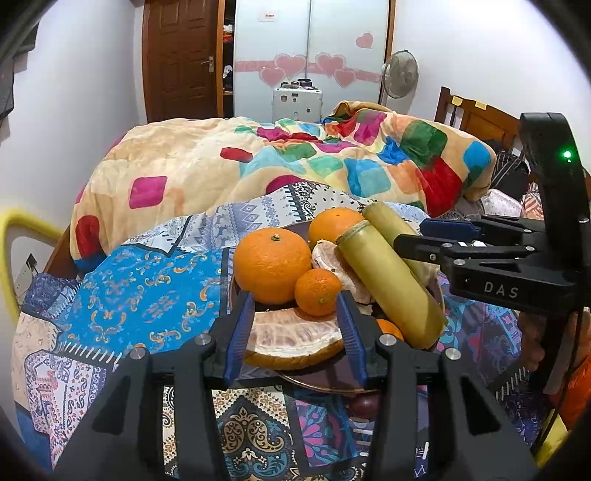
Prompt: Work out whether the surface at <227, 380> or the dark fruit at <364, 405> is the more distant one.
Response: the dark fruit at <364, 405>

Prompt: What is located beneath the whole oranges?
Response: The whole oranges are resting above peeled citrus pieces on a dark plate.

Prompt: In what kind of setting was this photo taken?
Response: The photo appears to have been taken in a bedroom.

Prompt: The small mandarin at <318, 291> nearer to the lens than the surface at <217, 156>? Answer yes or no.
Response: yes

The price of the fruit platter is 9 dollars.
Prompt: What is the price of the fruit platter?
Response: The price of the fruit platter is 9 dollars.

Prompt: If I drew a straight line from the small mandarin at <318, 291> to the dark fruit at <364, 405>, how long would it be?
Response: about 8.8 centimetres

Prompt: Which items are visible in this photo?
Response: The photo shows oranges, peeled citrus pieces, greenish-brown cylindrical items, a plate, patterned fabrics, a fan, a door, a cabinet and black robotic grippers.

Prompt: Would the dark brown plate at <325, 387> be more than 9.1 centimetres from the camera in this shot? Answer yes or no.
Response: yes

